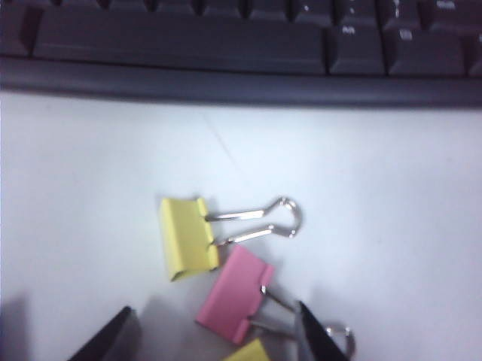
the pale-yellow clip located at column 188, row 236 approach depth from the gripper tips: 1.1 centimetres
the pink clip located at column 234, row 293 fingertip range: 1.2 centimetres
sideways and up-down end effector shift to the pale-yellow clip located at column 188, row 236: 0.7 centimetres to the left, then 2.0 centimetres up
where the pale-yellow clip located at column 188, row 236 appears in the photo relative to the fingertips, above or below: above
